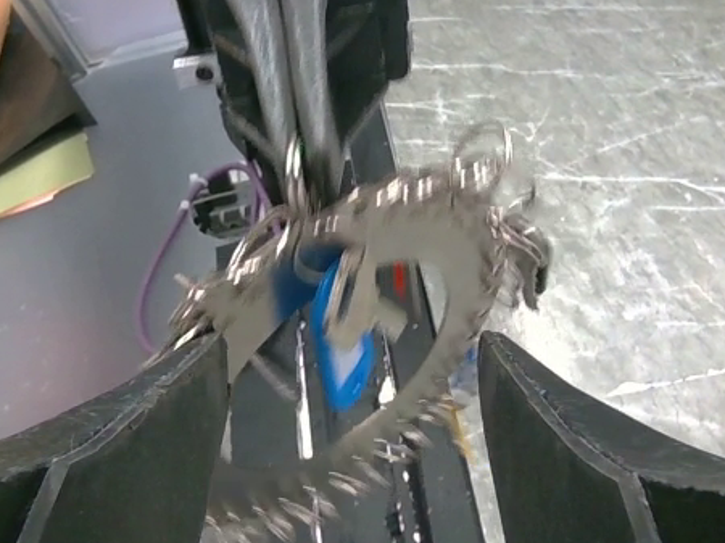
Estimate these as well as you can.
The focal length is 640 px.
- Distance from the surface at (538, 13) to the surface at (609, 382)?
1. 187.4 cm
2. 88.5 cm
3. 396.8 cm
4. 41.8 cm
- 4
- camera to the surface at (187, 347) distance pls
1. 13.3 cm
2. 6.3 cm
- 1
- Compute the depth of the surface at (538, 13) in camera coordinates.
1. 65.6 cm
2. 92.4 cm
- 1
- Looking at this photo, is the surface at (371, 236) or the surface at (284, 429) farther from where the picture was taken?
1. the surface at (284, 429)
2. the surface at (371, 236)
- 1
